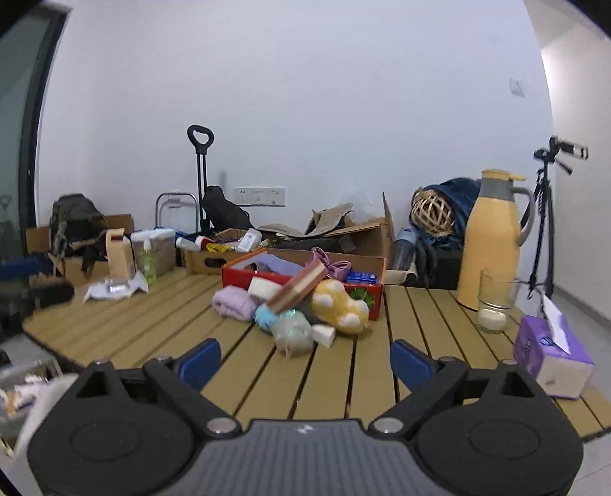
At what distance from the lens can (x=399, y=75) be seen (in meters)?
1.011

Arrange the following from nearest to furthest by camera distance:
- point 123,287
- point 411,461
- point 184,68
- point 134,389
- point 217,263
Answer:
point 411,461, point 134,389, point 123,287, point 217,263, point 184,68

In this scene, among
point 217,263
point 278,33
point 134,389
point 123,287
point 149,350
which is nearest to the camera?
point 134,389

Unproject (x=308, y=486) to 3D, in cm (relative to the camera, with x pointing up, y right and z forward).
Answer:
(-3.4, 0.0, 3.7)

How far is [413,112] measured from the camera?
3.452ft

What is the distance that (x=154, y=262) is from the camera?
71.7 cm

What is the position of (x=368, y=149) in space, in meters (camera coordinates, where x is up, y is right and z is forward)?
(0.555, 0.272, 1.144)

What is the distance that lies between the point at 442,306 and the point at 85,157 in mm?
2227

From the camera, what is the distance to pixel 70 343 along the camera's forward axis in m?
0.359

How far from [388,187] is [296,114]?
539mm

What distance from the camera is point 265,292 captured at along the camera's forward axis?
482mm

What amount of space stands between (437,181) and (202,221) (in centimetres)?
102.5

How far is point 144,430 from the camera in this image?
4.6 cm

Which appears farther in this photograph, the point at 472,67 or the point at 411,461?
the point at 472,67

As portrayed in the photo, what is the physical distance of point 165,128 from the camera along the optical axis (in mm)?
1283

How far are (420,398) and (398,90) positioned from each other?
1.358m

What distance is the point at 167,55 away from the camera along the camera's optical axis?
45.45 inches

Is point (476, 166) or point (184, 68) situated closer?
point (476, 166)

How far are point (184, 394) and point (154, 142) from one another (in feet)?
5.571

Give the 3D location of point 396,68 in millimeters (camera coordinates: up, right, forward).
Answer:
(956, 415, 1003)

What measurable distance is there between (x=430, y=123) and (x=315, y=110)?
52.6 centimetres

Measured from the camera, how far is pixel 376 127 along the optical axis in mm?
1108

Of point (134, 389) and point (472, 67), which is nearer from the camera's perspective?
point (134, 389)
